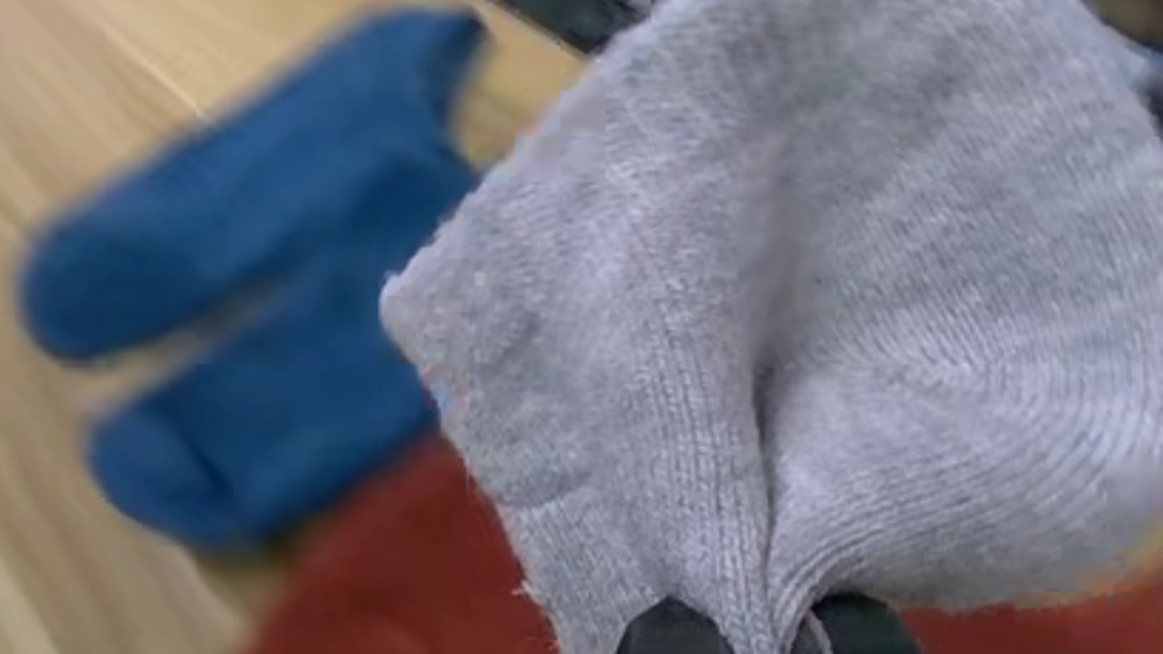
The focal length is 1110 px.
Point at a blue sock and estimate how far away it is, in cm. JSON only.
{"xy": [305, 172], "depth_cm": 36.0}
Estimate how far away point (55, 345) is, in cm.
34.2
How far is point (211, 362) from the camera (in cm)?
32.5
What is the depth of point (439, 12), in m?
0.378
